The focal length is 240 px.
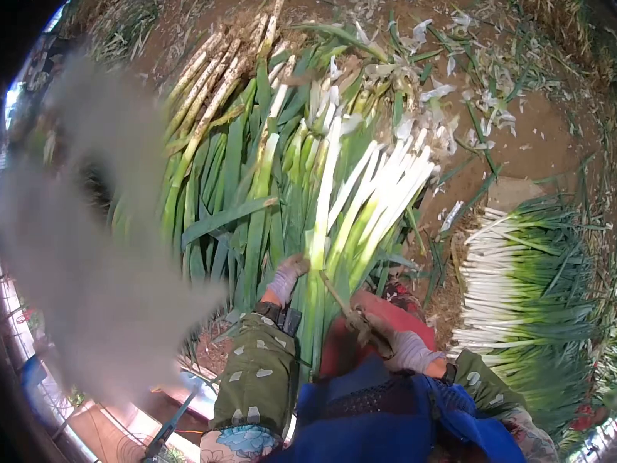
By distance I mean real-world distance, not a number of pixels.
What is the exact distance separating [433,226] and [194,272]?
1.055 meters

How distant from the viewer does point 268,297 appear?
450 millimetres

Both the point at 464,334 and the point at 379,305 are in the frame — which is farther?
the point at 464,334

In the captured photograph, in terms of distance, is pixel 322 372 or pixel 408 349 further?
pixel 322 372

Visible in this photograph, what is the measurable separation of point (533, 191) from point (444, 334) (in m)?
1.017

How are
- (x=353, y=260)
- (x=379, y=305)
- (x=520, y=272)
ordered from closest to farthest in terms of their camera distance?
(x=353, y=260) → (x=379, y=305) → (x=520, y=272)

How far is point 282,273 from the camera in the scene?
0.478 meters

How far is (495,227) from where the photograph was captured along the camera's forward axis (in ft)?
3.156

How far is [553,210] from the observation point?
2.821ft

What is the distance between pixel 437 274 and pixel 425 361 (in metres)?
0.910

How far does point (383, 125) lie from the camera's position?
611 millimetres

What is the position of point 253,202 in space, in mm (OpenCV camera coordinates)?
(-117, -61, 497)

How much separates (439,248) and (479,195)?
1.204ft

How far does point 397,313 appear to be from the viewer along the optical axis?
0.622 metres

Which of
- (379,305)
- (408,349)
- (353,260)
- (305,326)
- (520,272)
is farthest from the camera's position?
(520,272)

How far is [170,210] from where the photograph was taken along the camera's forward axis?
1.552 feet

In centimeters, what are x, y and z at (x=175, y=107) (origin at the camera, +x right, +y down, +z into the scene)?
(-34.1, -30.2, 46.0)

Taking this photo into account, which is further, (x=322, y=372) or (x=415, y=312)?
(x=415, y=312)

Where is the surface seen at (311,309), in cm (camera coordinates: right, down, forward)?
(0.5, 16.5, 48.2)

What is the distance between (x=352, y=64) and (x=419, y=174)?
36.6cm

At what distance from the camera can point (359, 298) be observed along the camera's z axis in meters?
0.632

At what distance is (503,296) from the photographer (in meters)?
0.837

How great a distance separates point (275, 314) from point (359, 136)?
0.499 m
